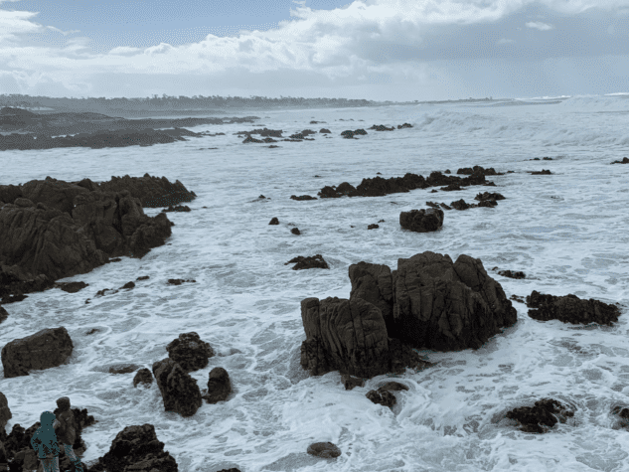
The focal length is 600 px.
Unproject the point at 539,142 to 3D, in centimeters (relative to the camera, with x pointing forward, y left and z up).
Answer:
(4494, -1711, 713)

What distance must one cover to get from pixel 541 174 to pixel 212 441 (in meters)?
24.7

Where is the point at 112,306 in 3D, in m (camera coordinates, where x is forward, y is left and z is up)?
(14.52, 4.59, -1.65)

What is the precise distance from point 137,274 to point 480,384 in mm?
10632

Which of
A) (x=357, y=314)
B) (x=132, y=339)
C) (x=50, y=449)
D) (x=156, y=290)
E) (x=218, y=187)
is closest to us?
(x=50, y=449)

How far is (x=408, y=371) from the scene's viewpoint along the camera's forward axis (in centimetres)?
1019

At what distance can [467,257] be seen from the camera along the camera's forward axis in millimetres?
11700

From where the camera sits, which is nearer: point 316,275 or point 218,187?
point 316,275

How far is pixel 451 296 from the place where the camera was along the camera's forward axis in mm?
10888

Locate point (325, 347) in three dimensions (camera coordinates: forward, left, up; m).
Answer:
(10.59, -0.20, -1.96)

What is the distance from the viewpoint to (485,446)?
7983mm

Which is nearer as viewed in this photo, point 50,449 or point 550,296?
point 50,449

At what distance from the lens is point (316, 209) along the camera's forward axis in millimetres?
24711

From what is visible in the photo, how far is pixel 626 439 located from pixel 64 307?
12189 mm

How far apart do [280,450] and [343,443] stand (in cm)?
88

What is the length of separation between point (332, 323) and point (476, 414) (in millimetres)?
3001

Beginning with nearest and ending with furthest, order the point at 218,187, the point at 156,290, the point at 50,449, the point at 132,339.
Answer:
the point at 50,449 < the point at 132,339 < the point at 156,290 < the point at 218,187

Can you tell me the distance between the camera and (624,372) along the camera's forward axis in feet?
30.4

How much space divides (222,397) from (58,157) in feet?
144

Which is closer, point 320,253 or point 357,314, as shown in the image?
point 357,314

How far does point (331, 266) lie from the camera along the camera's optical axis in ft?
53.7

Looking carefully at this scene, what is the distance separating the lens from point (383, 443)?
8.32 metres

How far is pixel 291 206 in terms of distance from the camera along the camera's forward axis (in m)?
25.8
